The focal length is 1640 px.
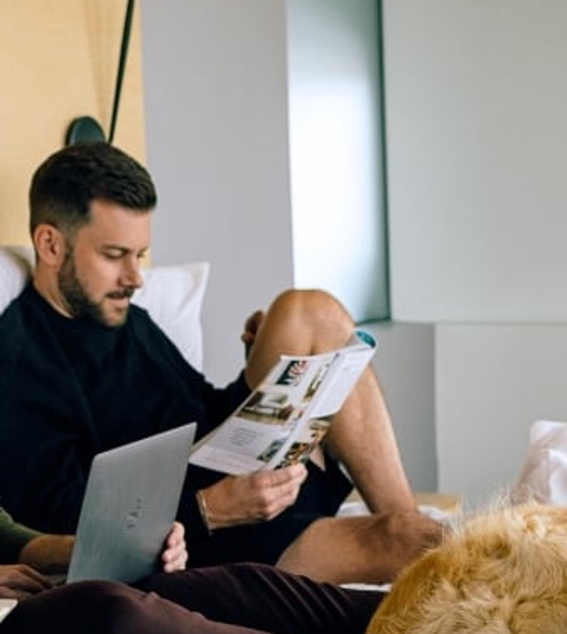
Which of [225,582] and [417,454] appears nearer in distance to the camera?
[225,582]

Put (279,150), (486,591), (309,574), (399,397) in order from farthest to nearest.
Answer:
(399,397), (279,150), (309,574), (486,591)

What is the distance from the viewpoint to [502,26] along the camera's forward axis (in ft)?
18.0

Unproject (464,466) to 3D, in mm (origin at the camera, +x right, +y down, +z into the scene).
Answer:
(622, 512, 5584)

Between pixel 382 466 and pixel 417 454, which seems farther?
pixel 417 454

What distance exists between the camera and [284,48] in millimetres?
4575

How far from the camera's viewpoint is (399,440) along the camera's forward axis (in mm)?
5385

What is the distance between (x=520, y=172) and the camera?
5.50 metres

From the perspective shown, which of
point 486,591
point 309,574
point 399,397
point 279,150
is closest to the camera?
point 486,591

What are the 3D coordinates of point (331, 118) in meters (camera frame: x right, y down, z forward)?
(0.16, -0.66, 5.47)

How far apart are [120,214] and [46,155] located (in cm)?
61

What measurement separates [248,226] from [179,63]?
0.49 metres

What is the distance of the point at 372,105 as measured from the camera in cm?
573

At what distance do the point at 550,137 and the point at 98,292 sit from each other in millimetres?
2657

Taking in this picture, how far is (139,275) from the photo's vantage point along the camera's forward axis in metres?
3.18

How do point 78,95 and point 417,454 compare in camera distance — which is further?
point 417,454

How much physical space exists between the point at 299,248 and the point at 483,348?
0.73 meters

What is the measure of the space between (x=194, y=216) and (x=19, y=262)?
1086mm

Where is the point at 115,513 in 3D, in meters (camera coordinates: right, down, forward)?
(-0.23, 0.27, 2.27)

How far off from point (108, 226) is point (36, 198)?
0.17m

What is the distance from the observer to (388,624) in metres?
2.16

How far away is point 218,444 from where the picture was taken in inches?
108

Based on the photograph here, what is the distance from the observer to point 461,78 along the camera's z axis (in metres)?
5.58
